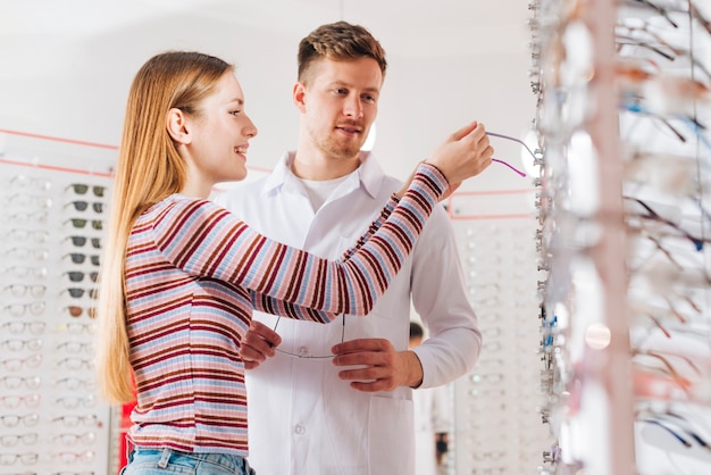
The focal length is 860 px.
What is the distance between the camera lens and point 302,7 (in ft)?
14.9

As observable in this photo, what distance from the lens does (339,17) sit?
4656mm

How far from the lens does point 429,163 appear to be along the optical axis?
4.92 ft

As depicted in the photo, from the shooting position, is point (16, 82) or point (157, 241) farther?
point (16, 82)

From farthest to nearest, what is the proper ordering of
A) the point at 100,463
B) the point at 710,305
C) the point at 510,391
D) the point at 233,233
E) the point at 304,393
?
the point at 510,391 > the point at 100,463 > the point at 304,393 > the point at 233,233 > the point at 710,305

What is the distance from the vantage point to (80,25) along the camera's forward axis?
3760mm

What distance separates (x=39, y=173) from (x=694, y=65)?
3.17m

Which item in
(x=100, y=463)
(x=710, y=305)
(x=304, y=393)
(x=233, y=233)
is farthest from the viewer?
(x=100, y=463)

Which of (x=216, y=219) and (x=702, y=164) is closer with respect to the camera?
(x=702, y=164)

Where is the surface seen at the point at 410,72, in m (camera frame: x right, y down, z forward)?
(0.31, -0.94, 4.87)

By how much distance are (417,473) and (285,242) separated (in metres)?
2.57

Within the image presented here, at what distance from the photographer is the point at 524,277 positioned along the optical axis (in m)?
4.40

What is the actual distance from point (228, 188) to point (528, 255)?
1.57 m

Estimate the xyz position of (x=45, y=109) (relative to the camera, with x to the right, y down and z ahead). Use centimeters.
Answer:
(-129, -53, 358)

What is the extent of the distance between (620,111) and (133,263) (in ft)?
3.24

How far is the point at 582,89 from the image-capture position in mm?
554

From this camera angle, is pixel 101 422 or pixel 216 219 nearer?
pixel 216 219

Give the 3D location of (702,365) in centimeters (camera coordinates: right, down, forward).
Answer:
(24, 9, 60)

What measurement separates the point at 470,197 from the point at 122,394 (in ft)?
10.4

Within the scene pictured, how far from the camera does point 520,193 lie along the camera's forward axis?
448 centimetres

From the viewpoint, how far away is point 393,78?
487 cm

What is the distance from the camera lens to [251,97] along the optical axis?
429cm

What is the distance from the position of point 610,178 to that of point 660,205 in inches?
4.4
